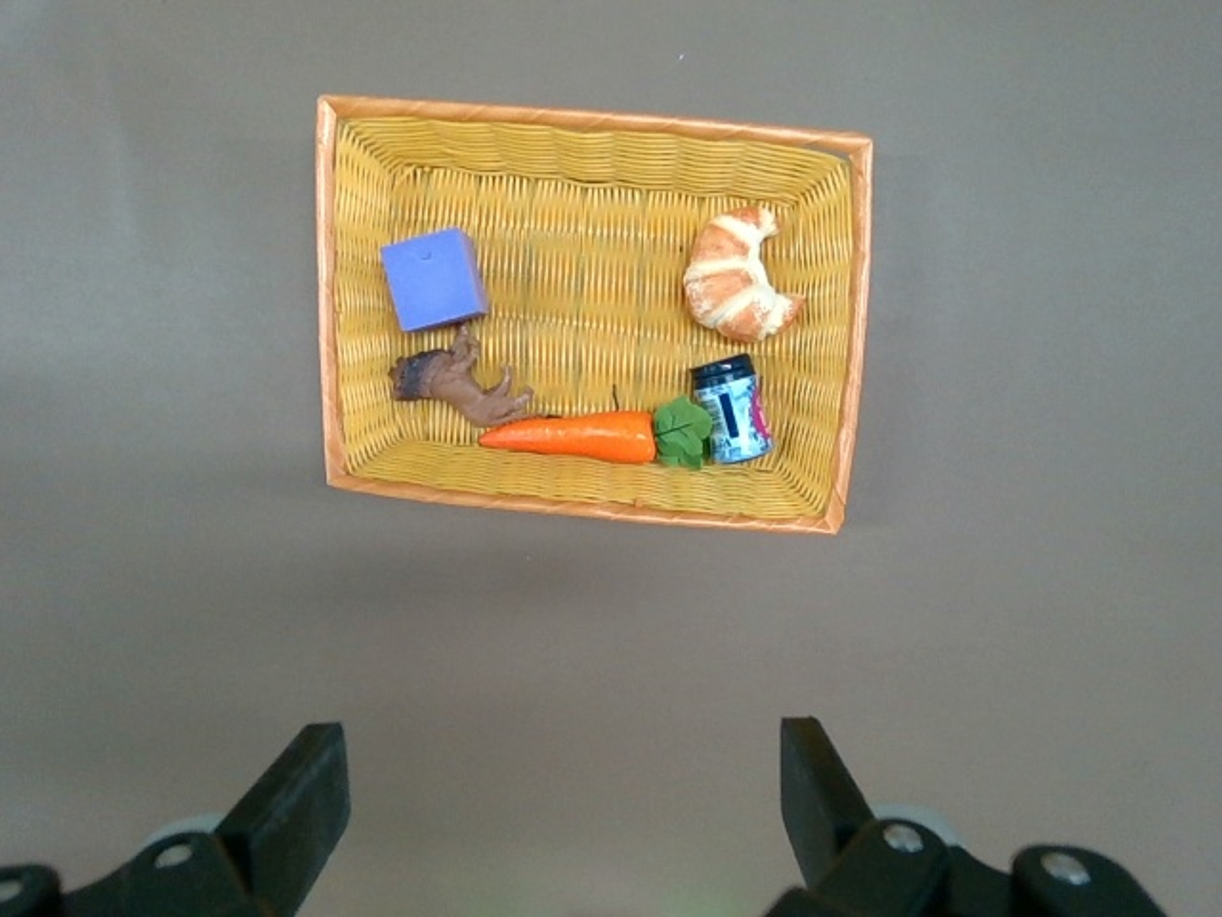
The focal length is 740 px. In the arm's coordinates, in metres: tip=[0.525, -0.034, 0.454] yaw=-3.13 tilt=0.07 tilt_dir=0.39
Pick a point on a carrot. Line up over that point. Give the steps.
Carrot: pixel (613, 434)
Going straight down, the gripper lands at: (633, 459)
Offset right in the picture ~ -0.015 m
Offset up in the picture ~ 0.020 m
Picture right, in the arm's axes = (cos(yaw), sin(yaw)) = (cos(-3.13), sin(-3.13)) = (-1.000, -0.012)
Picture up, in the arm's axes = (-sin(yaw), cos(yaw)) = (0.012, -1.000)
Move = offset right * picture right + offset up * picture up = -0.015 * (-1.000, -0.012) + 0.020 * (0.012, -1.000) = (0.015, -0.020) m
Target = tip + move = (0.525, -0.034) + (0.015, -0.020) = (0.540, -0.054) m
Length of the move = sqrt(0.015**2 + (-0.020)**2) = 0.025 m
Already lined up (within 0.02 m)? 0.025 >= 0.02, so no
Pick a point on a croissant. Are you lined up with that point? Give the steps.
Croissant: pixel (732, 297)
Going straight down, the gripper lands at: (633, 459)
Offset right in the picture ~ 0.075 m
Offset up in the picture ~ 0.124 m
Picture right, in the arm's axes = (cos(yaw), sin(yaw)) = (cos(-3.13), sin(-3.13)) = (-1.000, -0.012)
Picture up, in the arm's axes = (-sin(yaw), cos(yaw)) = (0.012, -1.000)
Move = offset right * picture right + offset up * picture up = 0.075 * (-1.000, -0.012) + 0.124 * (0.012, -1.000) = (-0.074, -0.125) m
Target = tip + move = (0.525, -0.034) + (-0.074, -0.125) = (0.451, -0.159) m
Length of the move = sqrt((-0.074)**2 + (-0.125)**2) = 0.145 m
Lined up (within 0.02 m)? 0.145 >= 0.02, so no
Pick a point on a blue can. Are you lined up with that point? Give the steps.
Blue can: pixel (728, 386)
Going straight down, the gripper lands at: (633, 459)
Offset right in the picture ~ 0.073 m
Offset up in the picture ~ 0.057 m
Picture right, in the arm's axes = (cos(yaw), sin(yaw)) = (cos(-3.13), sin(-3.13)) = (-1.000, -0.012)
Picture up, in the arm's axes = (-sin(yaw), cos(yaw)) = (0.012, -1.000)
Move = offset right * picture right + offset up * picture up = 0.073 * (-1.000, -0.012) + 0.057 * (0.012, -1.000) = (-0.072, -0.058) m
Target = tip + move = (0.525, -0.034) + (-0.072, -0.058) = (0.453, -0.092) m
Length of the move = sqrt((-0.072)**2 + (-0.058)**2) = 0.092 m
Lined up (within 0.02 m)? 0.092 >= 0.02, so no
